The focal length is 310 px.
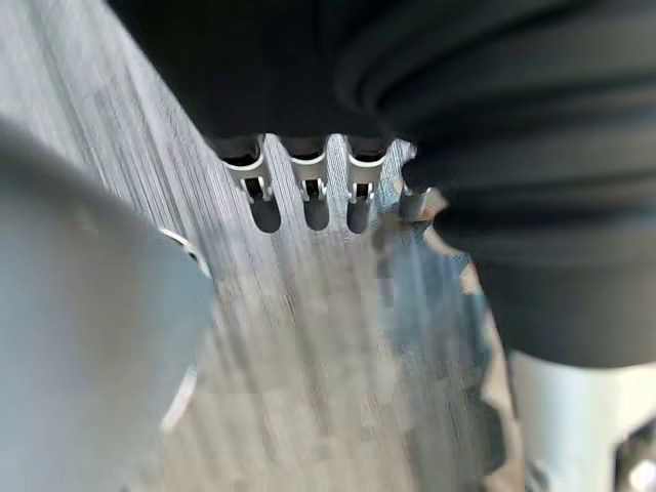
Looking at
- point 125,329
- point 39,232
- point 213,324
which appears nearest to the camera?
point 39,232

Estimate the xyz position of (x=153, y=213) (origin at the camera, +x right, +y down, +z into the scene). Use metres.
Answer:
(-0.306, -0.072, 0.516)

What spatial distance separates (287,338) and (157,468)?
0.362 m

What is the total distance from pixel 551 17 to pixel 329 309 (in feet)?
1.951

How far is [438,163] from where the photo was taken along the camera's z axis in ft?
0.212

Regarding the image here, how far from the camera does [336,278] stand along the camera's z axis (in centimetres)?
61.2

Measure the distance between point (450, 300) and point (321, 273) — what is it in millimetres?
301

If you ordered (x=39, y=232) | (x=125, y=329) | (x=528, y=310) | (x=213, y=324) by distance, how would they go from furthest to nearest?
(x=213, y=324) > (x=125, y=329) > (x=39, y=232) > (x=528, y=310)

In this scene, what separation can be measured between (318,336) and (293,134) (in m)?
0.568

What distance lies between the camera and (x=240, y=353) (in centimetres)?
59.2

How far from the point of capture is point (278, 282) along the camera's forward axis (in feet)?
1.920

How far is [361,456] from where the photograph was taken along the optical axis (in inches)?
27.59

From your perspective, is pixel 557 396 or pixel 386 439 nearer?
pixel 557 396

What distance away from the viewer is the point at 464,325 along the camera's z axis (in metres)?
0.708

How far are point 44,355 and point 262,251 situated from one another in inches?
16.82

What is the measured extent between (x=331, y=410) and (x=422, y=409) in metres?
0.219

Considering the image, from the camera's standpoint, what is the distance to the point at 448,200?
0.069 m

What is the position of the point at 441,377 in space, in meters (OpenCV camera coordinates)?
(0.240, 0.279, 0.716)

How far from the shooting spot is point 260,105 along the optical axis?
0.081 meters

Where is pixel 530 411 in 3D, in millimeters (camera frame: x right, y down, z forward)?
(52, 42, 84)

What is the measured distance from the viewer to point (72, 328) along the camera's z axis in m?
0.159

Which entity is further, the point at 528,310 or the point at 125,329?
the point at 125,329
